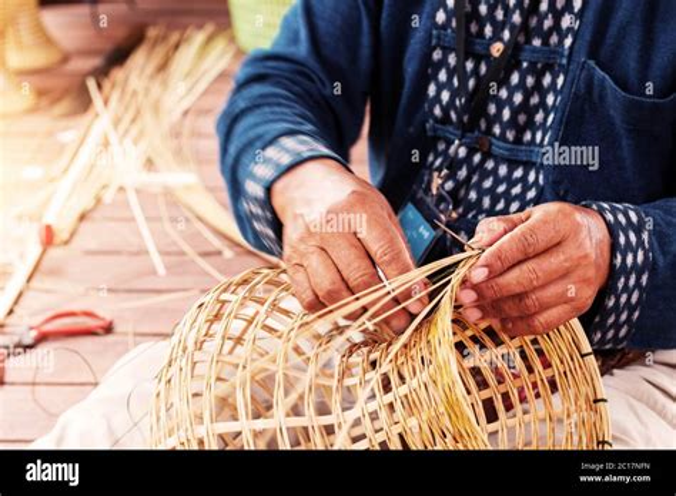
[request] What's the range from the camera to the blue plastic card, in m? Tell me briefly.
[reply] That's 1.43 m.
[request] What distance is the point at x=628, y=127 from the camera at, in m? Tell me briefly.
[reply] About 1.39 m from the camera.
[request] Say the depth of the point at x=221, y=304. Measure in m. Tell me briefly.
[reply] About 1.31 m from the camera.
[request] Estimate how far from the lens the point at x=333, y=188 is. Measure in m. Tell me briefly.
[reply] 1.30 m or so.
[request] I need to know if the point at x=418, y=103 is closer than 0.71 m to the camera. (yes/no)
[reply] No.
